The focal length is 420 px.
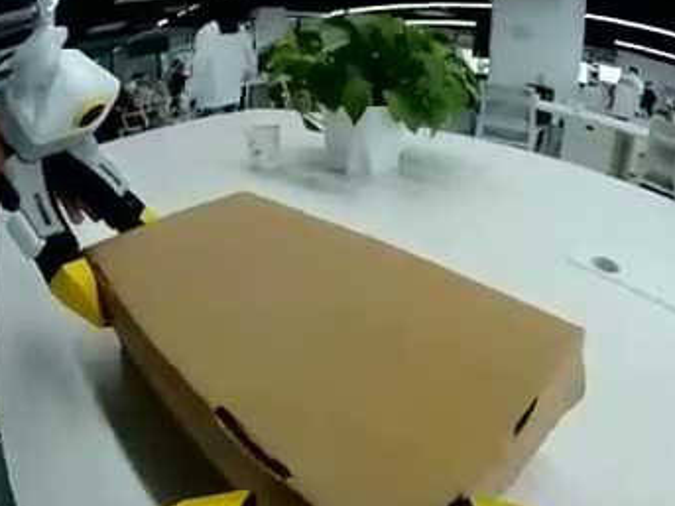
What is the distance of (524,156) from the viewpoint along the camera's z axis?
0.976 meters

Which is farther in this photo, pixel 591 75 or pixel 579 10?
pixel 591 75

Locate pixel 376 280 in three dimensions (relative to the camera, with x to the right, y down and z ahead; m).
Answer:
(0.019, 0.013, 0.195)

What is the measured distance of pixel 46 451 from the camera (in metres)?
0.207

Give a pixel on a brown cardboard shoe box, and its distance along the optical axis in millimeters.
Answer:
(335, 339), 160 millimeters

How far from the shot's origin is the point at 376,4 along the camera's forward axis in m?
5.521

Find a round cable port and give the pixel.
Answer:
(605, 266)

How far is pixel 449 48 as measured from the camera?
0.644 m

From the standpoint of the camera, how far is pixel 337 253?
229mm

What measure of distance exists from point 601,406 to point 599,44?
685.1 centimetres

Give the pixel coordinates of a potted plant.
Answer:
(367,73)

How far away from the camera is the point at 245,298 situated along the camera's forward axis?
0.201 metres

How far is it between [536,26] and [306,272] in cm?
570.0

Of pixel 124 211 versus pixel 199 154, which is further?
pixel 199 154

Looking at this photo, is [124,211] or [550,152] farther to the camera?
[550,152]

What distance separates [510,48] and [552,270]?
5403 millimetres

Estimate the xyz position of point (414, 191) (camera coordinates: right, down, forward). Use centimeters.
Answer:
(12.3, -10.0, 66.4)

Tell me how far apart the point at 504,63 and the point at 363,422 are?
5724 mm

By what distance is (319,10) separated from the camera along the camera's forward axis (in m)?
5.822

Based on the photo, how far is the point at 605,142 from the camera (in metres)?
2.497
